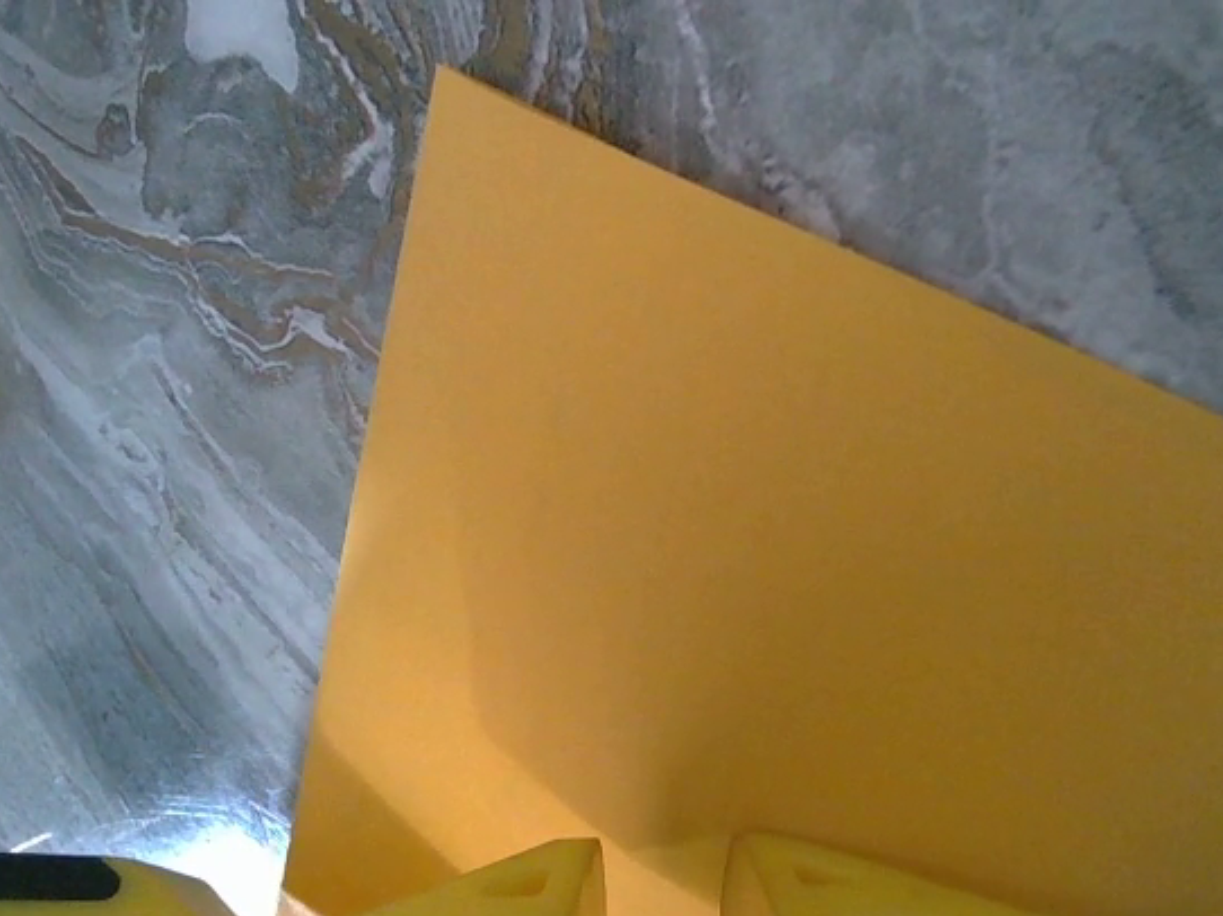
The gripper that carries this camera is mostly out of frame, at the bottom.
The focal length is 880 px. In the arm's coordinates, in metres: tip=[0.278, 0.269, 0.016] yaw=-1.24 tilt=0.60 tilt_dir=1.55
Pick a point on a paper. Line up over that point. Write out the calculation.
Paper: pixel (847, 562)
Spot straight below the gripper: (693, 862)
Offset right in the image ≈ 0.017 m
Offset up in the image ≈ 0.037 m
Image right, in the arm's axes = (cos(yaw), sin(yaw)) = (cos(-1.24), sin(-1.24)) = (0.325, -0.946)
Image up, in the arm's axes = (-sin(yaw), cos(yaw)) = (0.946, 0.325)
Move = offset right × image right + offset up × image up = 0.017 × (0.325, -0.946) + 0.037 × (0.946, 0.325) = (0.041, -0.004) m
Target = tip + move = (0.278, 0.269) + (0.041, -0.004) = (0.319, 0.265) m
Distance to move = √(0.041² + (-0.004)²) = 0.041 m
Lined up already (within 0.02 m)? 0.041 ≥ 0.02, so no
